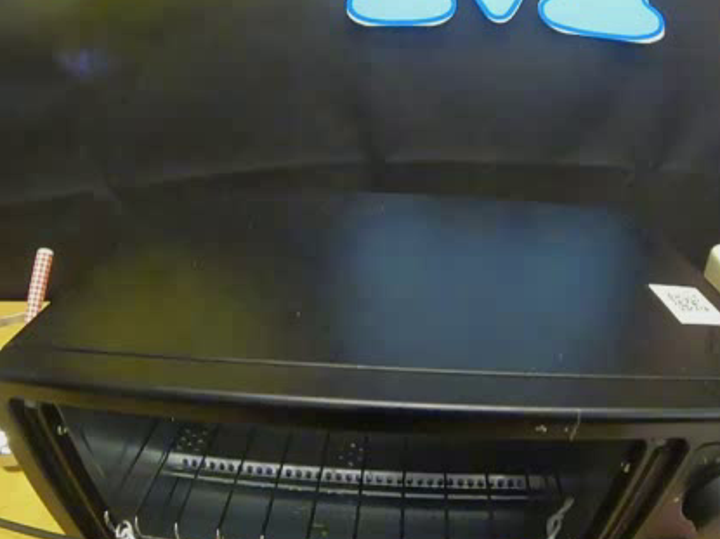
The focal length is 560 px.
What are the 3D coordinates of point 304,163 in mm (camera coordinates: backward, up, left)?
(-563, 125, 57)

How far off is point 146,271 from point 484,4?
446 millimetres

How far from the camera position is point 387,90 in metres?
0.535

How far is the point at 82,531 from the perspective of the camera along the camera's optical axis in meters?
0.223

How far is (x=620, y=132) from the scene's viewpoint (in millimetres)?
551

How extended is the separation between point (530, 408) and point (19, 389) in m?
0.191

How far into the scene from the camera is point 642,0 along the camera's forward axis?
0.486m

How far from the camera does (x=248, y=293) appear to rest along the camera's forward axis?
25.3 centimetres

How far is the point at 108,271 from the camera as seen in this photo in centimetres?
28.1

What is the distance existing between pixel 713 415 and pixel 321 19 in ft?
1.672

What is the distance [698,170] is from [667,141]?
61 mm

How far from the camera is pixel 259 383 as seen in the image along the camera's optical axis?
0.605 ft

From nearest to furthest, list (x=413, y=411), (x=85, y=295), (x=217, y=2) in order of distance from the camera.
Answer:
1. (x=413, y=411)
2. (x=85, y=295)
3. (x=217, y=2)

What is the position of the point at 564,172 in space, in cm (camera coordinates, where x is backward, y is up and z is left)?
(-57.0, 12.5, -21.9)

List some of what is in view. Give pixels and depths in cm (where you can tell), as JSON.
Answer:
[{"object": "wire rack", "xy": [325, 498]}, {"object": "oven", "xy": [392, 397], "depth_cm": 17.7}]

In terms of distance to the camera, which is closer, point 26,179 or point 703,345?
point 703,345

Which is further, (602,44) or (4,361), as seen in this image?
(602,44)

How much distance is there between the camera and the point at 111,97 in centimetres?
52.2
